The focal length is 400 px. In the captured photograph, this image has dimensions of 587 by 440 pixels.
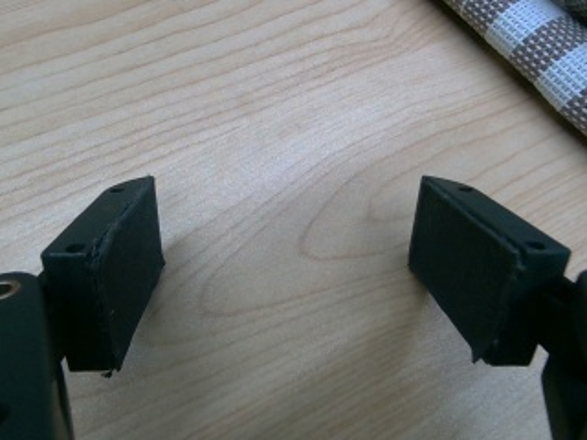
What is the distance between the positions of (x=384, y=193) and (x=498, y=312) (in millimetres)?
54

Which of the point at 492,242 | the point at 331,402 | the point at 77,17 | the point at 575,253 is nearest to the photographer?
the point at 492,242

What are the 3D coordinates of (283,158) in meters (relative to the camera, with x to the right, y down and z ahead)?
(-0.003, -0.018, 0.120)

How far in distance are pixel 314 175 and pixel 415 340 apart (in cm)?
5.2

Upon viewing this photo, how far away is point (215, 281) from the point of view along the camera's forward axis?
0.102 m

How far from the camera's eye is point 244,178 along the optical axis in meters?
0.116

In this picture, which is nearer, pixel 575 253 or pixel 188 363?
pixel 188 363

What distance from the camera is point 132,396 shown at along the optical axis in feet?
0.292

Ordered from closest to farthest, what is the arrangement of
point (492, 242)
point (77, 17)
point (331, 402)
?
point (492, 242)
point (331, 402)
point (77, 17)

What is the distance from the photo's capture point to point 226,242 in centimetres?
10.7

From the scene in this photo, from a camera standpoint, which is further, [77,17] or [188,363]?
[77,17]

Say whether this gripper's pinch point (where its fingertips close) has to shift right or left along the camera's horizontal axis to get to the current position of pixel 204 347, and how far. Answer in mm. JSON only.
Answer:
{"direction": "left", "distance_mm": 18}

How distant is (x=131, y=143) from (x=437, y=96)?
0.327 ft

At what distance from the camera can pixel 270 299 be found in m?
0.102

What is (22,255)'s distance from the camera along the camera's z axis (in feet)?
0.329

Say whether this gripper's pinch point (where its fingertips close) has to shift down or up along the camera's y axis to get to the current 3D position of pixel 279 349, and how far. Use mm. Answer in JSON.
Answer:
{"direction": "down", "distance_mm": 36}

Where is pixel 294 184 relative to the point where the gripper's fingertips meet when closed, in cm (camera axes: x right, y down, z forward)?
(0.3, -0.6, 0.9)

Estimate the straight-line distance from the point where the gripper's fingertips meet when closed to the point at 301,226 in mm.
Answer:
9

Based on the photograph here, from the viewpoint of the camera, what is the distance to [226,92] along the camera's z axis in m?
0.129

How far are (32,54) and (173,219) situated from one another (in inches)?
3.25

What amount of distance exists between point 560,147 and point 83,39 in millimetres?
162

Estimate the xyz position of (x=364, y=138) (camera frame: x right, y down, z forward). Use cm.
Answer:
(2.2, -2.5, 12.5)

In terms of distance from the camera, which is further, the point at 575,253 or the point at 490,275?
the point at 575,253

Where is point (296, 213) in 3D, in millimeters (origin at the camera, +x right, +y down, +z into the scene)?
(1, -2, 112)

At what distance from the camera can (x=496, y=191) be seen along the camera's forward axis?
121 millimetres

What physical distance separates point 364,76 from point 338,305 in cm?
7.9

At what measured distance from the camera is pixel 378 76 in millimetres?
137
